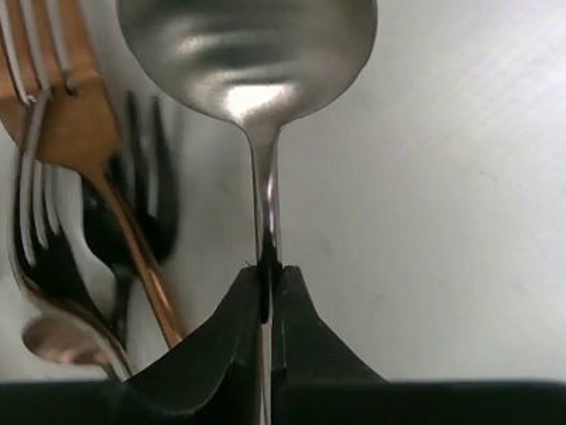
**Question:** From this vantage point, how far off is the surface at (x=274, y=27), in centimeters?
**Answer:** 11.8 centimeters.

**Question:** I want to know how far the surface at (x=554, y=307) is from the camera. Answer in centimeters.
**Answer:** Maybe 16.5 centimeters.

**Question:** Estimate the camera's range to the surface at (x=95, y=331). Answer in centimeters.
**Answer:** Somewhere near 16.0 centimeters.

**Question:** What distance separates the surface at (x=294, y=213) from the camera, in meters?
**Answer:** Maybe 0.152 meters.

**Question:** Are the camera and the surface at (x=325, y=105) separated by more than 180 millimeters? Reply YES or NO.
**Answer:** NO

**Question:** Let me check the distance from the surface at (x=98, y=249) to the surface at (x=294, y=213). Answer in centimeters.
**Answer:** About 5.4 centimeters, straight-line.

